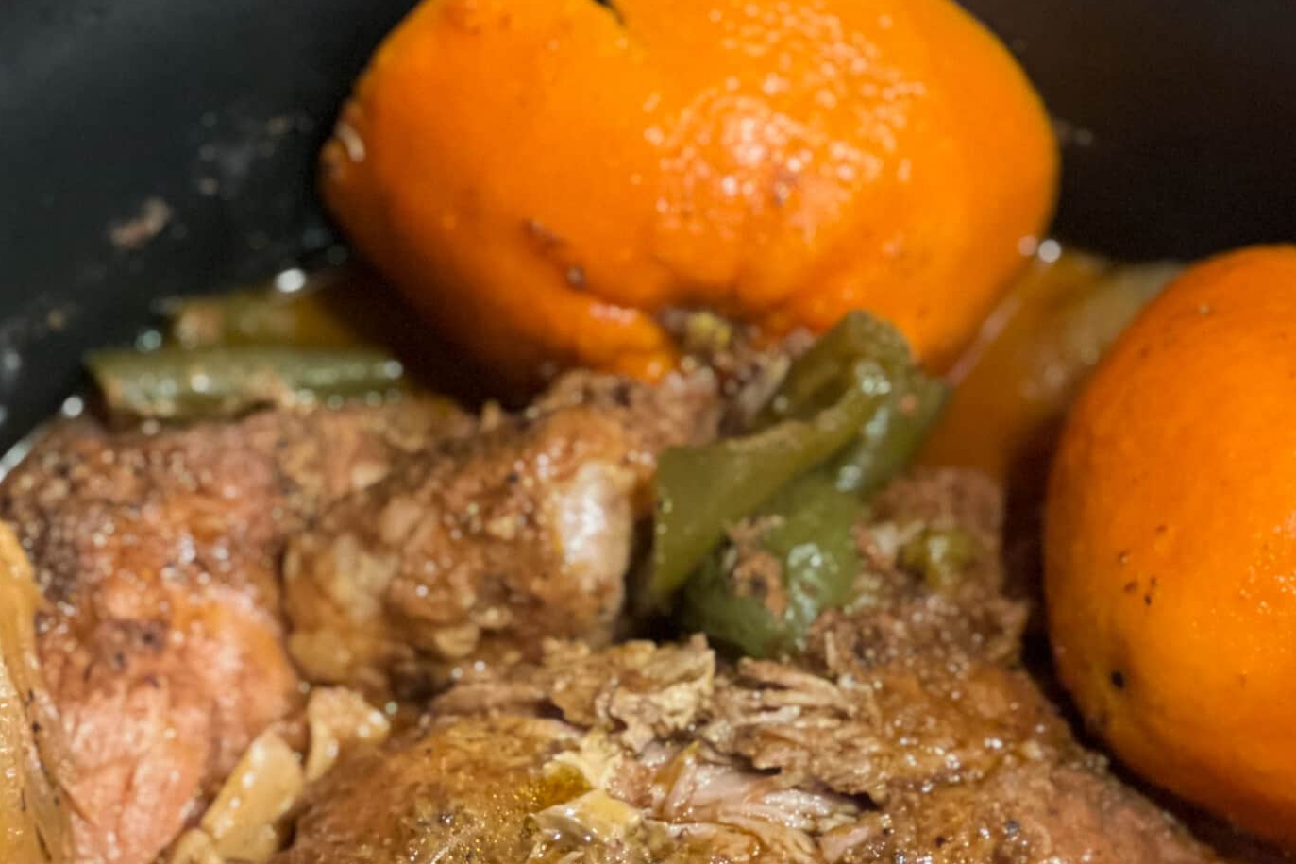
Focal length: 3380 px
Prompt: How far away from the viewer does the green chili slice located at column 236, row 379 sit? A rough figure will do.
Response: 46 centimeters

